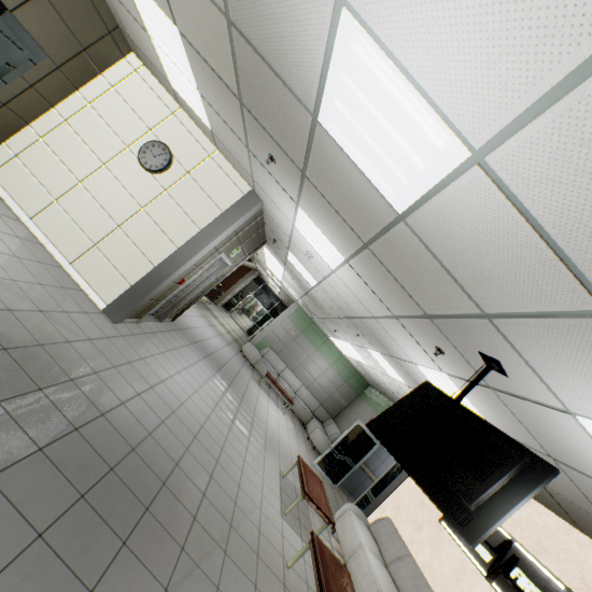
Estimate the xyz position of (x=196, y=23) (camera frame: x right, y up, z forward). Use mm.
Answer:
(-898, 2478, 3148)

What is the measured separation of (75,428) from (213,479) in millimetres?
2150

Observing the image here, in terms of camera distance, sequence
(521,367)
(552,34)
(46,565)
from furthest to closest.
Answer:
(521,367)
(46,565)
(552,34)

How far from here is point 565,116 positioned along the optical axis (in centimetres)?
117

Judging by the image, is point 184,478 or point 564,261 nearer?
point 564,261

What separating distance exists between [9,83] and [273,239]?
505cm

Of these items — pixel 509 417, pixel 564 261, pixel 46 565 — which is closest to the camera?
pixel 564 261

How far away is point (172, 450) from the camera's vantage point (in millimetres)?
4461

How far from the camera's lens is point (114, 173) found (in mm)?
6087

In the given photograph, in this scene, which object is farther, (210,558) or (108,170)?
(108,170)

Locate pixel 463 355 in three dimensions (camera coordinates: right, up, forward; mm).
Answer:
(1789, -635, 3607)

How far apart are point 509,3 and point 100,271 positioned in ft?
20.8

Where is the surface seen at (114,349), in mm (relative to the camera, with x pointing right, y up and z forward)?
(-2677, -788, 5220)

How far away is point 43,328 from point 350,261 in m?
3.73

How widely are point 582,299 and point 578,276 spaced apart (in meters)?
0.15

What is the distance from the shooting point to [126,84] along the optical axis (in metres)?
6.20

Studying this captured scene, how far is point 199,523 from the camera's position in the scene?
3.80m

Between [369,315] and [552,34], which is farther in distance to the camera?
[369,315]

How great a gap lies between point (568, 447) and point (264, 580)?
3.55 m

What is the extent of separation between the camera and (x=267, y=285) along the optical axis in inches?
926

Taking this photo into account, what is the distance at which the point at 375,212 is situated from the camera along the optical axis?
2901 mm

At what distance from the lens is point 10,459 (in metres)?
2.55

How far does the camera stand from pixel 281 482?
23.0 ft
